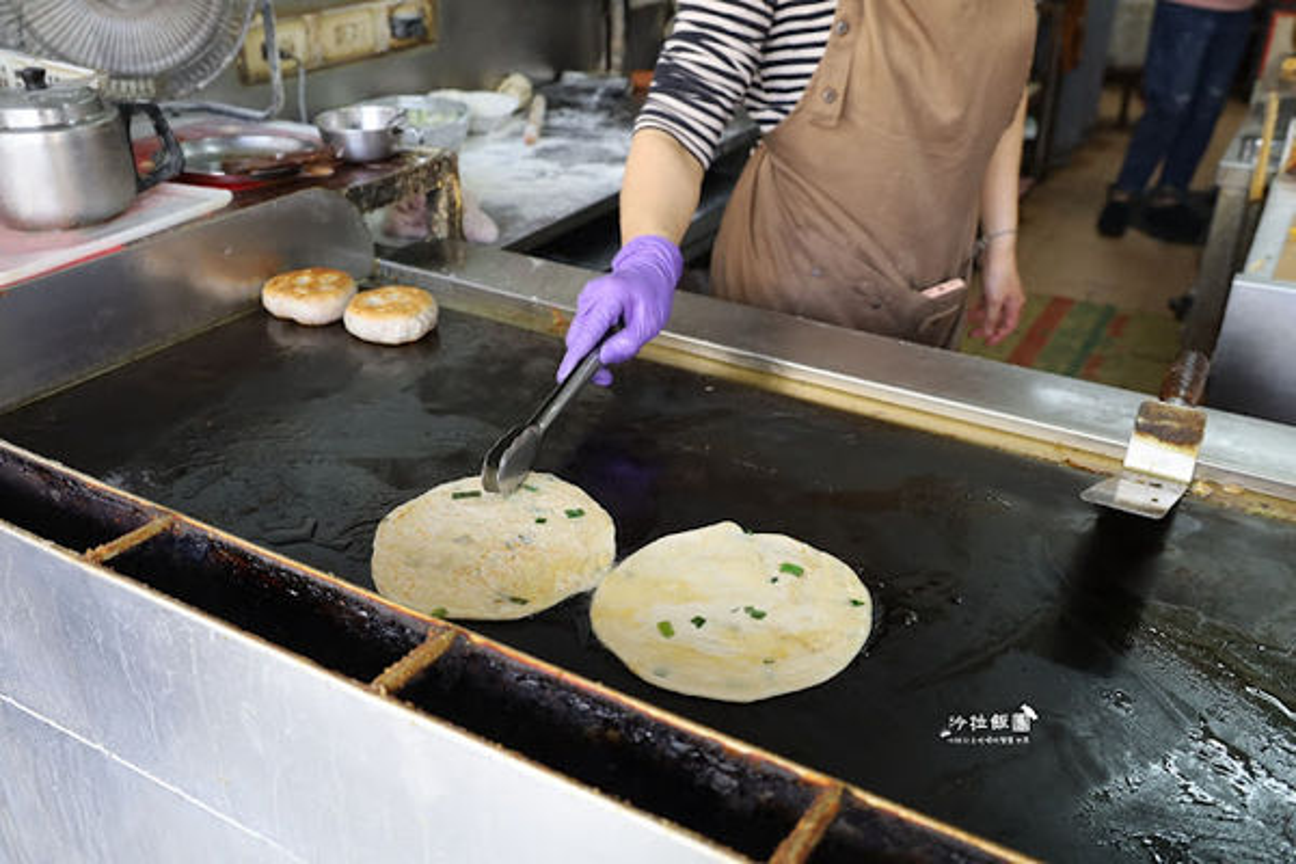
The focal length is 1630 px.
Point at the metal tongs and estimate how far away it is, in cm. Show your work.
Location: (532, 430)
Opposite edges: (487, 491), (616, 329)
Size in pixels = √((616 - 487)² + (491 - 329)²) = 207 px
Actual size ≈ 17.2 cm
Distance = focal length · actual size / size in pixels = 1630 · 17.2 / 207 = 135.4 cm
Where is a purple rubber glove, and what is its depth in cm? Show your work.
Location: (625, 305)
Opposite edges: (564, 379), (670, 243)
Size in pixels = √((670 - 564)² + (379 - 243)²) = 172 px
Actual size ≈ 15.0 cm
Distance = focal length · actual size / size in pixels = 1630 · 15.0 / 172 = 142.2 cm
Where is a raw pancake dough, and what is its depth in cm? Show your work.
Location: (733, 614)
Opposite edges: (590, 610), (871, 618)
Size in pixels = √((871 - 590)² + (618 - 610)²) = 281 px
Actual size ≈ 21.8 cm
Distance = focal length · actual size / size in pixels = 1630 · 21.8 / 281 = 126.5 cm
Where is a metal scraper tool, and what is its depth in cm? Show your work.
Location: (1161, 446)
Opposite edges: (1128, 510), (1204, 355)
Size in pixels = √((1204 - 1128)² + (510 - 355)²) = 173 px
Actual size ≈ 14.5 cm
Distance = focal length · actual size / size in pixels = 1630 · 14.5 / 173 = 136.6 cm
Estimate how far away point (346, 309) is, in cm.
161.3
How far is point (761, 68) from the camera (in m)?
1.633
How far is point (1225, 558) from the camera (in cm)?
128.6
